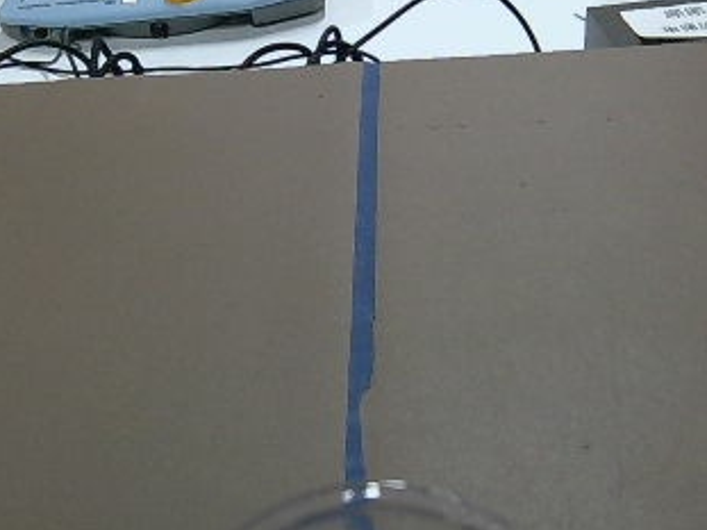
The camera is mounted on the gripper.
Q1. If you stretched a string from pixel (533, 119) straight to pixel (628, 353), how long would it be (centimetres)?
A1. 17.9 cm

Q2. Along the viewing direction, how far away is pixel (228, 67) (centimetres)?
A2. 83.6 cm

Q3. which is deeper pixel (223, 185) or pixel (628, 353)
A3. Pixel (223, 185)

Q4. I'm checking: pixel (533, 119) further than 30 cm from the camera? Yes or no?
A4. Yes

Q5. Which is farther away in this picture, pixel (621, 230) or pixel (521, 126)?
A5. Pixel (521, 126)

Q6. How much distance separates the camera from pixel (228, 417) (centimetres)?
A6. 41.0 cm

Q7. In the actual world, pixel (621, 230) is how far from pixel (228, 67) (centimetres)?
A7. 43.9 cm

